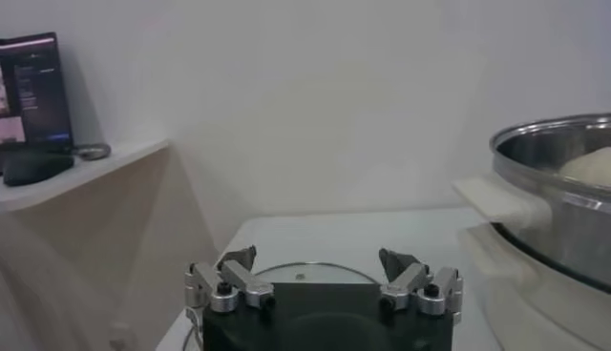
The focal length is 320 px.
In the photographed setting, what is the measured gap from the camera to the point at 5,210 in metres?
0.421

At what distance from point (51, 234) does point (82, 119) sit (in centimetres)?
37.0

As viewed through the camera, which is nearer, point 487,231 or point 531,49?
point 487,231

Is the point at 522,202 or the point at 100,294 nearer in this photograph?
the point at 522,202

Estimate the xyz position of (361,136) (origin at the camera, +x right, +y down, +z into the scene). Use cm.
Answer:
(11.4, -8.4, 65.9)

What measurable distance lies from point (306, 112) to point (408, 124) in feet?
0.687

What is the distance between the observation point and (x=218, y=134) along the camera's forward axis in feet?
2.315

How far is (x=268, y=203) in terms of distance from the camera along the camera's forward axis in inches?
29.11

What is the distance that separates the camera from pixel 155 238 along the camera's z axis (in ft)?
2.698

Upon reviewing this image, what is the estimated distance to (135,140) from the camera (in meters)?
0.738

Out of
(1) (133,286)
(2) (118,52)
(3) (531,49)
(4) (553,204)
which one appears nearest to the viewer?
(4) (553,204)

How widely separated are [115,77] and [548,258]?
32.45 inches

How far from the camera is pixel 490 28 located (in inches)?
22.28

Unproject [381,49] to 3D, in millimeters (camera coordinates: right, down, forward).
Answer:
(144, -247, 604)

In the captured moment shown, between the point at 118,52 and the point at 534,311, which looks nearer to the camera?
the point at 534,311

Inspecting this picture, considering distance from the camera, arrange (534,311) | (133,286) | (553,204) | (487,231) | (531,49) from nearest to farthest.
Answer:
(553,204)
(534,311)
(487,231)
(531,49)
(133,286)

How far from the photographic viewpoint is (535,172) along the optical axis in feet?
0.793

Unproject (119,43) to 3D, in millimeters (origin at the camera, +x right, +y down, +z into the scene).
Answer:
(-407, -290, 675)

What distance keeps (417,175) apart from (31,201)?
26.08 inches

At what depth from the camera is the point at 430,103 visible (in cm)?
62.0

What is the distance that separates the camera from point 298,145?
2.249 ft

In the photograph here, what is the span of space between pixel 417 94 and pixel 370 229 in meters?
0.281

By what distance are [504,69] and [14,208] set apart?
2.695ft
